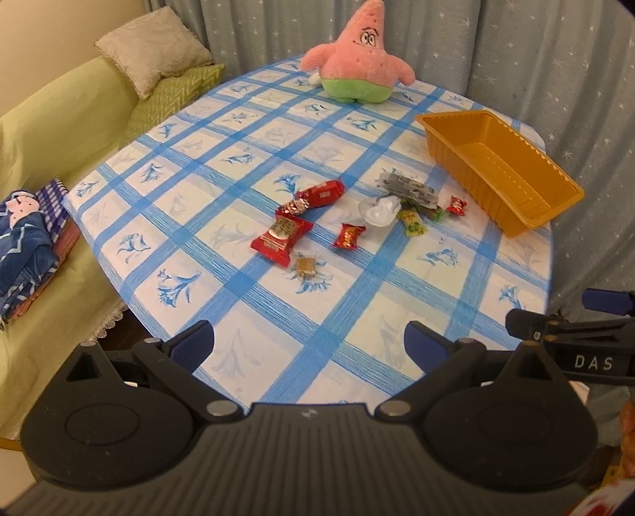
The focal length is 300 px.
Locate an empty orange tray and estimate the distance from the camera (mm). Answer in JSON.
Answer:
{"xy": [556, 171], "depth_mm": 365}

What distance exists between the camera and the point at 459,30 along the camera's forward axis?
0.525m

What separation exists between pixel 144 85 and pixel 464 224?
1259 mm

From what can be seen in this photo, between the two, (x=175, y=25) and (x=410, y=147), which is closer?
(x=410, y=147)

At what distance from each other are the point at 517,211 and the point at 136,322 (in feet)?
4.058

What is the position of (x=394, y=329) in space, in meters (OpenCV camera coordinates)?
(0.090, 0.082, 0.292)

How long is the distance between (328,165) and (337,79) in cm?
22.8

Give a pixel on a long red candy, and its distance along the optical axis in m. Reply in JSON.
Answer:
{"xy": [318, 195], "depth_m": 0.386}

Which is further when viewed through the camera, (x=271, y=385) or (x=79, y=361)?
(x=271, y=385)

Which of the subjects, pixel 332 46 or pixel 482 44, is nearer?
pixel 332 46

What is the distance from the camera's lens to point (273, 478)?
4.0cm

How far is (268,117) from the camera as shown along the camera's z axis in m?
0.561

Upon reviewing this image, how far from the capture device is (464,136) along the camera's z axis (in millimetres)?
484

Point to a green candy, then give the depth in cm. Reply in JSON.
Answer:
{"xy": [412, 223], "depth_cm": 36.6}

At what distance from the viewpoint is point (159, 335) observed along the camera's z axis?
0.967 feet

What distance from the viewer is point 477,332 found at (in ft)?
0.923

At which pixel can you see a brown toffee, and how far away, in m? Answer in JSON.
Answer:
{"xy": [305, 265], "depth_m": 0.331}

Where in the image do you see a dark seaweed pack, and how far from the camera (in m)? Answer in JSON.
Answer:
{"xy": [408, 190], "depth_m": 0.365}

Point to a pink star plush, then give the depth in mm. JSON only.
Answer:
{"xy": [357, 55], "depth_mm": 488}

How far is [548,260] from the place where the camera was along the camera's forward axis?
334 mm

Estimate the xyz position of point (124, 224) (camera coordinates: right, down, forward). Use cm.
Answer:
(-28.6, -4.2, 39.3)

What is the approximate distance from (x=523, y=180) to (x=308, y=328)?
0.472m

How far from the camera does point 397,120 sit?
0.548 metres
